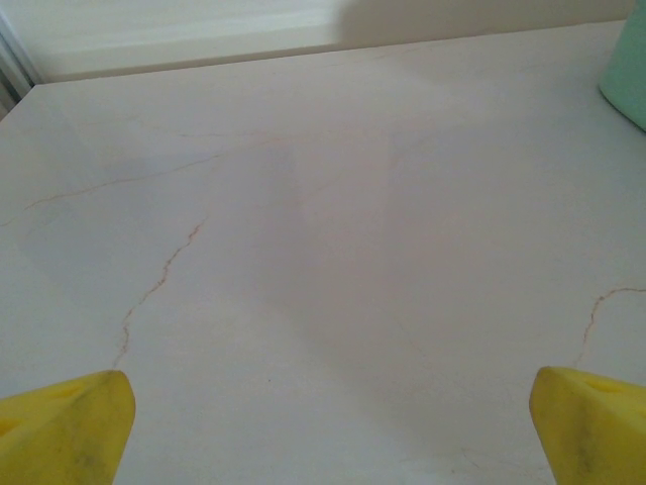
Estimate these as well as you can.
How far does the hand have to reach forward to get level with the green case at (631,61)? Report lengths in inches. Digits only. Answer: 8.2
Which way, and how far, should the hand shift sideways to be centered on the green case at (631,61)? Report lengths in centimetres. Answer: 19.4 to the right
